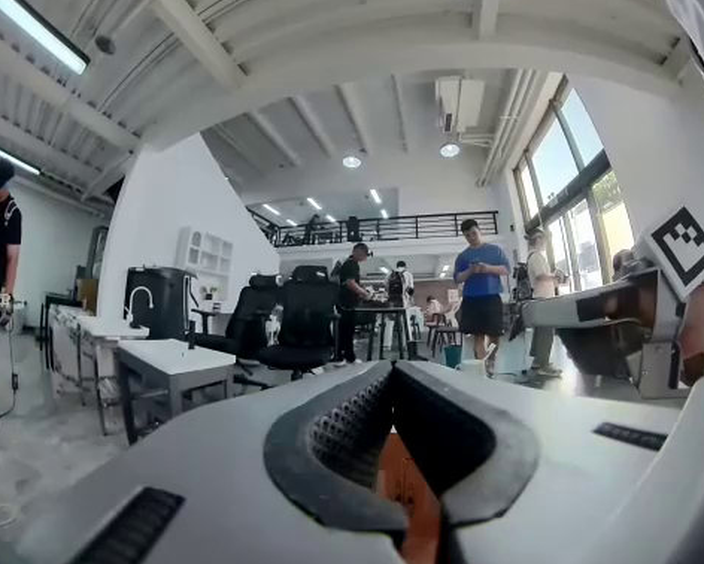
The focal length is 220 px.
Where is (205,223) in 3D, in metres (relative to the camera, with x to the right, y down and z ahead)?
(-2.645, -0.966, 3.642)

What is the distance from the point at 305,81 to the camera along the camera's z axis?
4.223 feet

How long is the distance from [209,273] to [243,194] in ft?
20.092

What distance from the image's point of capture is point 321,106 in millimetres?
5393

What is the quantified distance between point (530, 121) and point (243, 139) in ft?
26.912

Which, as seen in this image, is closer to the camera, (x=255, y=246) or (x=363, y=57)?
(x=363, y=57)

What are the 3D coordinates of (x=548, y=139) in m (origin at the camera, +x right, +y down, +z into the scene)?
(4.101, -2.956, 3.031)

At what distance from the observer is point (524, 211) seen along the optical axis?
479.9cm

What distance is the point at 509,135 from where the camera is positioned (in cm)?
395.1

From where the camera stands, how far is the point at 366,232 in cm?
761.0

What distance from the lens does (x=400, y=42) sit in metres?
0.955

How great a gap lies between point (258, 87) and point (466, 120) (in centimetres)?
523.3

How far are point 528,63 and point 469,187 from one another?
6.436 metres

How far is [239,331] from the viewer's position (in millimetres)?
2008

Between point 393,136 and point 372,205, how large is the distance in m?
2.606

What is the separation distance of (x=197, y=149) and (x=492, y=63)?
4.426 meters

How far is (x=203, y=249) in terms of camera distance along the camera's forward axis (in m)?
3.612

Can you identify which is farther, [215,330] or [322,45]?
[215,330]

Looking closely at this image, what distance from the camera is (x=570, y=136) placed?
2273mm

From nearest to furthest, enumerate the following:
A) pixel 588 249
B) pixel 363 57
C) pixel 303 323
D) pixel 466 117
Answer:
1. pixel 363 57
2. pixel 303 323
3. pixel 588 249
4. pixel 466 117

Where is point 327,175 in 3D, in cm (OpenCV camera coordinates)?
(-100.0, -391.2, 774.2)

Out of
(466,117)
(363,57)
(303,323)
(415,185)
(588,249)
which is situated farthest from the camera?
(415,185)

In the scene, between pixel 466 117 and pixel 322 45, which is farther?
pixel 466 117
